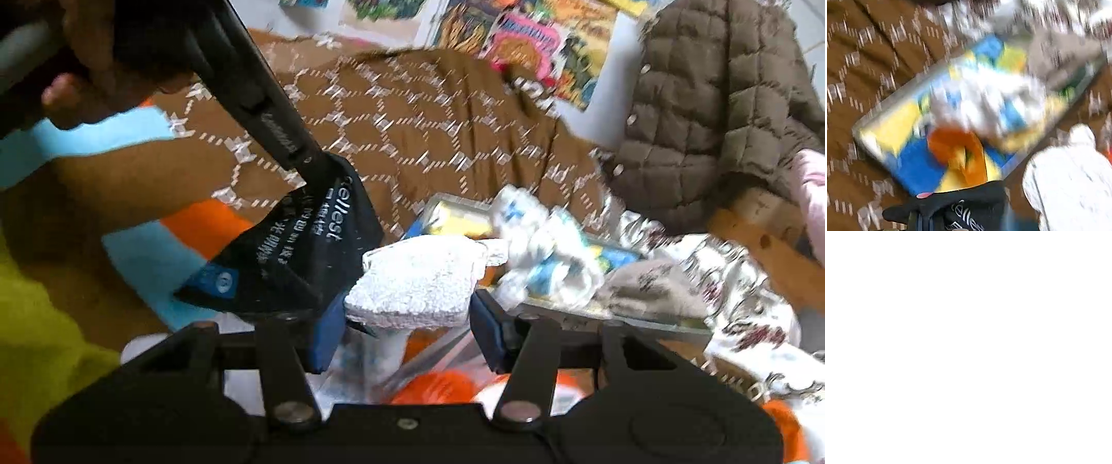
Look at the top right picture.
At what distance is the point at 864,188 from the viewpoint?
1.111 feet

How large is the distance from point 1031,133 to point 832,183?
24.8cm

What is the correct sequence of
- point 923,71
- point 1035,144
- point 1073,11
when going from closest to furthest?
point 1035,144, point 923,71, point 1073,11

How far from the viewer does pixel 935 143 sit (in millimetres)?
371

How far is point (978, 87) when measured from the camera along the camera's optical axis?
1.181ft

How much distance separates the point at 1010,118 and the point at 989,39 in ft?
0.964

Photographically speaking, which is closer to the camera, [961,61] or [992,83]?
[992,83]

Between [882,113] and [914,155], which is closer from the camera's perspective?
[914,155]

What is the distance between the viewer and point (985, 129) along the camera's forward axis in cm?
36.2

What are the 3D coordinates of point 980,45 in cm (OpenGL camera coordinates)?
(2.4, 13.8, -58.7)

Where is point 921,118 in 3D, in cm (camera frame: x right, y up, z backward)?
(-7.5, -0.5, -47.4)

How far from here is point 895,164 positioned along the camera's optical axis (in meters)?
0.368

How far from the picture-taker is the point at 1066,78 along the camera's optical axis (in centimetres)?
40.5

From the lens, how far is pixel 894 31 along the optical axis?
0.541 m

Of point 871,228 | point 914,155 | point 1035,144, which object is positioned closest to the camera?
point 871,228

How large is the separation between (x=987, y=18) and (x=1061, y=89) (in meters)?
0.369

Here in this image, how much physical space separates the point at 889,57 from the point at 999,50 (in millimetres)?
212

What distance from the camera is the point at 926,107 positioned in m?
0.491

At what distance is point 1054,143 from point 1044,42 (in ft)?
0.504

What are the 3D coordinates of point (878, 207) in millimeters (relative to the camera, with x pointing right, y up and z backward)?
(-100, -102, -311)

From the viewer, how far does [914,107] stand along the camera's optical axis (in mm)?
490

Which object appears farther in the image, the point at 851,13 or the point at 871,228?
the point at 851,13

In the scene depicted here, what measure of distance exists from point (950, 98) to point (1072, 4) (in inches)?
16.17
